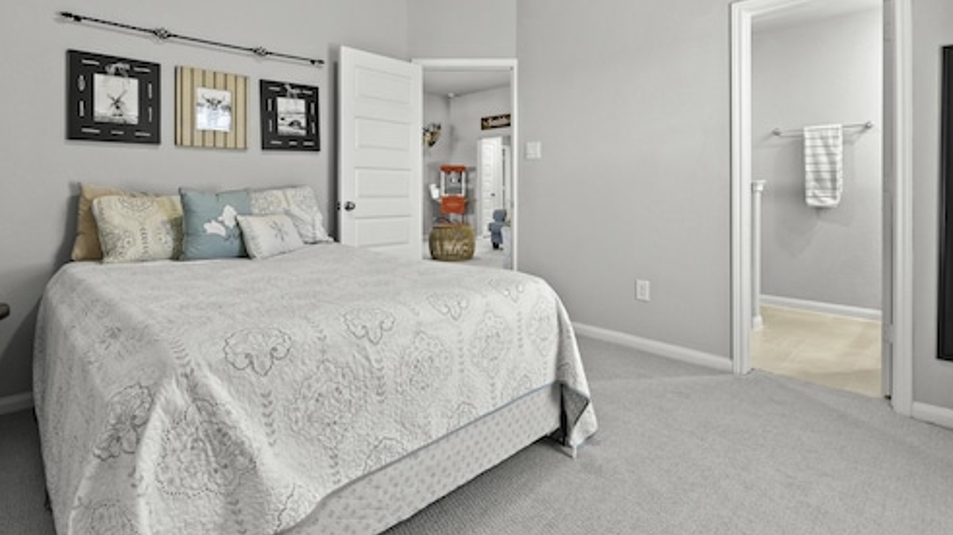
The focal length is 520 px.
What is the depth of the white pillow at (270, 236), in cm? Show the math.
Endpoints: (241, 236), (301, 236)
True size ≈ 31.4 cm
Size in pixels = 301 - 241 = 60 px
Distance = focal length × true size / size in pixels = 520 × 31.4 / 60 = 272.1 cm
